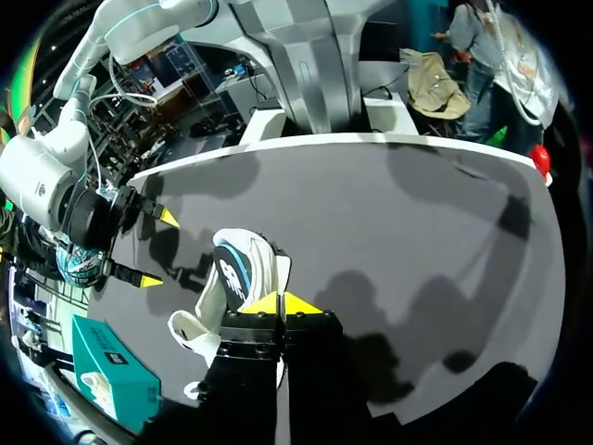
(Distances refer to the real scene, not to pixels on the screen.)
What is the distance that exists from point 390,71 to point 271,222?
3.163ft

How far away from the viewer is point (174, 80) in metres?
2.931

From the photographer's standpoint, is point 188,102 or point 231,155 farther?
point 188,102

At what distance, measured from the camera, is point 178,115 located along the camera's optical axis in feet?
9.283

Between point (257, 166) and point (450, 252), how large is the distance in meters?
0.438

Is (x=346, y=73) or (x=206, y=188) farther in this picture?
(x=346, y=73)

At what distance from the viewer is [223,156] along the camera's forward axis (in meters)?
0.511

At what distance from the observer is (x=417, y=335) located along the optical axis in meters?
0.206

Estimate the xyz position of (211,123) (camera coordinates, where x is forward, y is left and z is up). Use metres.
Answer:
(2.087, 0.973, 1.219)

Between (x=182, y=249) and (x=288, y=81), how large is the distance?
0.629 m

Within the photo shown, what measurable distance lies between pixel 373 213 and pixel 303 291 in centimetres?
17.4

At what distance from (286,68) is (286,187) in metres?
0.463

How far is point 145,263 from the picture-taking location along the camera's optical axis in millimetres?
420

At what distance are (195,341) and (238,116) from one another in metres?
2.261

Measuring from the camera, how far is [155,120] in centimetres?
209.9

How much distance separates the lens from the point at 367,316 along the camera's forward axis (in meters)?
0.245

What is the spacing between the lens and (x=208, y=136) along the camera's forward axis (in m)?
2.024

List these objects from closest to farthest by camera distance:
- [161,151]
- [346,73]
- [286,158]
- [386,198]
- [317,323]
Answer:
[317,323] < [386,198] < [286,158] < [346,73] < [161,151]

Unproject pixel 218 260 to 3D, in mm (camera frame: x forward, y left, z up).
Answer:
(242, 94, -51)

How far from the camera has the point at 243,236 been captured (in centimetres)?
24.0

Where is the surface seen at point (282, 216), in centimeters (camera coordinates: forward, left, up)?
(36.2, 1.4, 1.0)

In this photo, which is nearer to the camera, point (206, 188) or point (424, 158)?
point (424, 158)

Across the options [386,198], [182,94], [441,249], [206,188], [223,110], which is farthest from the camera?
[182,94]
